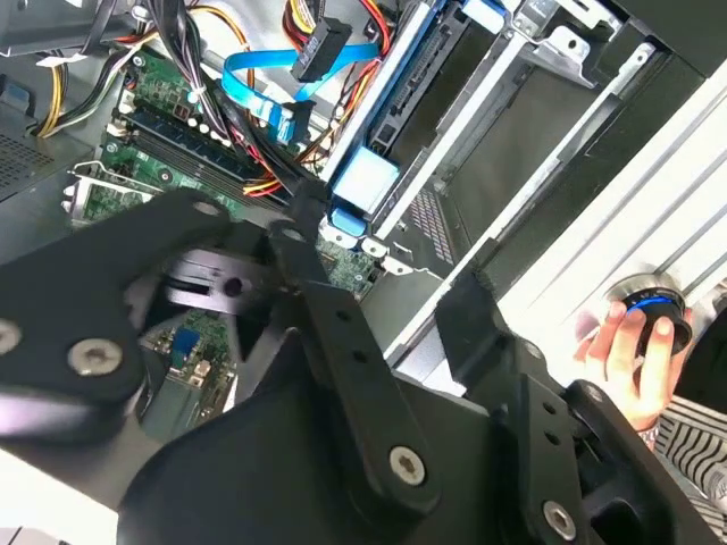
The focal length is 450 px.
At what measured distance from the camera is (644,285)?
0.405m

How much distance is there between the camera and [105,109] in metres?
0.340

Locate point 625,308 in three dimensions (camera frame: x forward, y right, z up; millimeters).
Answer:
(399, 236, -34)

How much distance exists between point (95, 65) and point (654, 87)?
1.150 ft

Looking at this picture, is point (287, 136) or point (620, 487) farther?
point (287, 136)

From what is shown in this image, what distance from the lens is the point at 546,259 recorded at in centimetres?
40.9

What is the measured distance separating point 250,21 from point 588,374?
1.347 feet

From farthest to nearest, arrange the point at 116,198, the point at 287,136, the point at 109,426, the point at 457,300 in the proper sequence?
the point at 116,198 → the point at 287,136 → the point at 457,300 → the point at 109,426

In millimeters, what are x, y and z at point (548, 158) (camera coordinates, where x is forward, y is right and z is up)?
(193, 80, 48)

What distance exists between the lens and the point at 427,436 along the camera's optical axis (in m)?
0.078

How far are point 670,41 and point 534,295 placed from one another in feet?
0.965

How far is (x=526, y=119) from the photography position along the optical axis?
0.920 feet

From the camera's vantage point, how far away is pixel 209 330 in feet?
1.448

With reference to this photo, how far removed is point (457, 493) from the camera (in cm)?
7.0

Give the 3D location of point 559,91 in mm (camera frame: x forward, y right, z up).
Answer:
(247, 109, 99)

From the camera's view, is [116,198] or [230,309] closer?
[230,309]

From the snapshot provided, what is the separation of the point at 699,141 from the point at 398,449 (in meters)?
0.408

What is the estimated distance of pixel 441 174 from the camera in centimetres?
36.5

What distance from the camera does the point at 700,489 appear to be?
63.7 cm

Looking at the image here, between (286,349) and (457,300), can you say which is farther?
(457,300)

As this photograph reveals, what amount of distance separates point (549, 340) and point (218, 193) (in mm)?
346

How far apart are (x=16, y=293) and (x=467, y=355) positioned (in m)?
0.096

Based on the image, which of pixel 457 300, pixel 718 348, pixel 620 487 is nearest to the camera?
pixel 620 487
